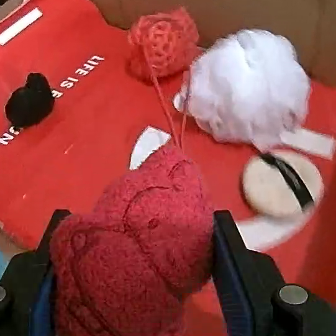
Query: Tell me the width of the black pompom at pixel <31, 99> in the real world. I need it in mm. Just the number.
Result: 35
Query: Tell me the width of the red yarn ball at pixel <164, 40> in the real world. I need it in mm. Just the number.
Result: 65
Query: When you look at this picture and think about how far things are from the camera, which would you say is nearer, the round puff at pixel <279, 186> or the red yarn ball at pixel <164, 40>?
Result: round puff
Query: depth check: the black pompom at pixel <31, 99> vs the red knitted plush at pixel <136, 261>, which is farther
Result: black pompom
